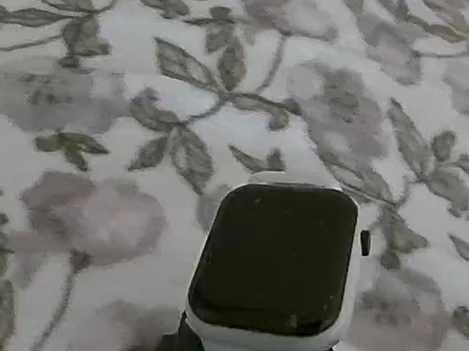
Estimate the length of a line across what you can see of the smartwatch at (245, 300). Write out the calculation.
Actual size ≈ 3.1 cm
Edge pixels: (191, 281), (341, 335)
Size in pixels = √((341 − 191)² + (335 − 281)²) = 159 px
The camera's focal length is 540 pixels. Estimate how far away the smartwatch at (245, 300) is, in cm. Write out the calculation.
Depth = focal length × actual size ÷ size in pixels = 540 × 3.1 ÷ 159 = 10.5 cm
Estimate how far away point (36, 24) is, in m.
0.29
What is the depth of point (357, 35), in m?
0.36
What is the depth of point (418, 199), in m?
0.31
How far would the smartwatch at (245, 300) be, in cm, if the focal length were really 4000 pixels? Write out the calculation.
Depth = focal length × actual size ÷ size in pixels = 4000 × 3.1 ÷ 159 = 78.0 cm
